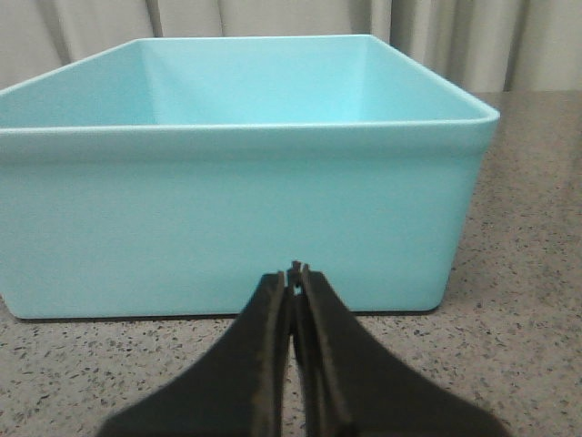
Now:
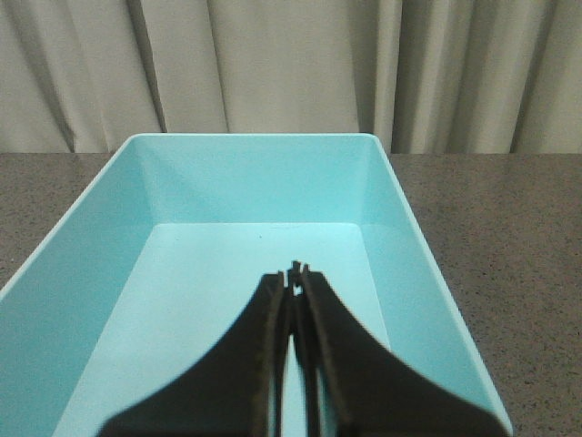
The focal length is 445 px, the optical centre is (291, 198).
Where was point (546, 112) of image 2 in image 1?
[538, 48]
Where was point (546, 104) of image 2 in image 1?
[536, 40]
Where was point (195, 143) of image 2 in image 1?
[195, 45]
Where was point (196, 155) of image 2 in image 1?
[197, 58]
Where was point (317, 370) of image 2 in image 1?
on the gripper
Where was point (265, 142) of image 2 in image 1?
[263, 43]
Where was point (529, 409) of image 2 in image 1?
[530, 235]
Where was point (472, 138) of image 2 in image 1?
[467, 79]
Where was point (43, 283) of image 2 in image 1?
[48, 106]
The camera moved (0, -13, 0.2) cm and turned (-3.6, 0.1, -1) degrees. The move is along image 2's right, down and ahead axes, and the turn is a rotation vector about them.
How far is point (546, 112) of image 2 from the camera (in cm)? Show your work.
Match in image 1: (538, 48)
Lens distortion: small
Without the rotation = (538, 48) rotated by (3.6, -0.1, 1) degrees = (546, 21)
Parallax in y = 21 - 112 = -91 px
Pixels from centre = 21 - 198 = -177 px
Depth = (focal length × move down - pixels from centre × move ahead) / parallax = (445 × (-13) - (-177) × 0.2) / (-91) = (-5785 - (-35.4)) / (-91) = -5749.6 / (-91) = 63.2 cm
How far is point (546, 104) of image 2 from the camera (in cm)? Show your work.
Match in image 1: (536, 40)
Lens distortion: small
Without the rotation = (536, 40) rotated by (3.6, -0.1, 1) degrees = (544, 12)
Parallax in y = 12 - 104 = -92 px
Pixels from centre = 12 - 198 = -186 px
Depth = (focal length × move down - pixels from centre × move ahead) / parallax = (445 × (-13) - (-186) × 0.2) / (-92) = (-5785 - (-37.2)) / (-92) = -5747.8 / (-92) = 62.5 cm
